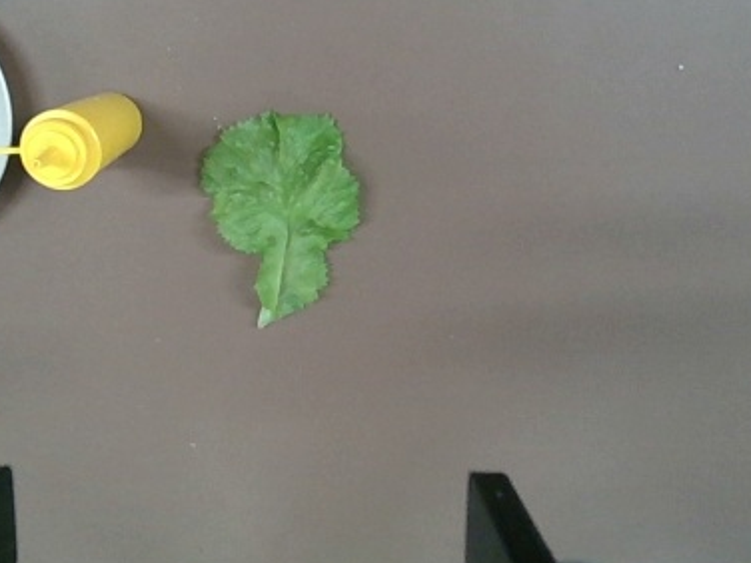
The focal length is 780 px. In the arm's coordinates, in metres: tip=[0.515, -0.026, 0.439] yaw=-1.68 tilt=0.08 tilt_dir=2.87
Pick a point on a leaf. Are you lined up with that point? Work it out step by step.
Leaf: at (282, 190)
Where the gripper would land: (285, 181)
Offset right in the image ≈ -0.001 m
Offset up in the image ≈ -0.007 m
Image right, in the arm's axes = (cos(yaw), sin(yaw)) = (cos(-1.68), sin(-1.68)) = (-0.109, -0.994)
Image up, in the arm's axes = (-sin(yaw), cos(yaw)) = (0.994, -0.109)
Move = offset right × image right + offset up × image up = -0.001 × (-0.109, -0.994) + (-0.007) × (0.994, -0.109) = (-0.007, 0.002) m
New position = tip + move = (0.515, -0.026) + (-0.007, 0.002) = (0.508, -0.024) m
Distance to move = √((-0.007)² + 0.002²) = 0.007 m
Lined up (within 0.02 m)? 0.007 < 0.02, so yes
